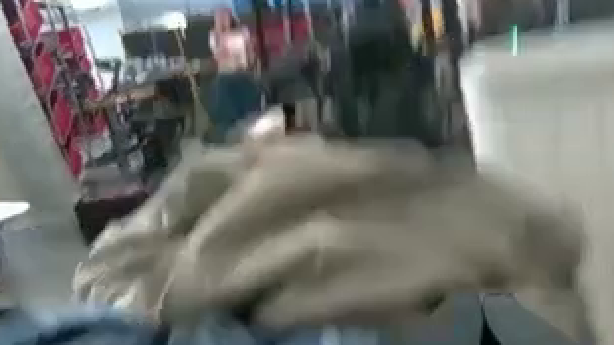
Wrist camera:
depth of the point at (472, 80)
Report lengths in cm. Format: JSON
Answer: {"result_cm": 40.0}
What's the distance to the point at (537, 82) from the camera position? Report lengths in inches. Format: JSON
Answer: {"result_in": 15.2}
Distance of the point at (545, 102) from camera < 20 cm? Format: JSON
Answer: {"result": false}
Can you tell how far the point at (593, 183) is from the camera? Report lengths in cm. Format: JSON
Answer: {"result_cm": 39.9}
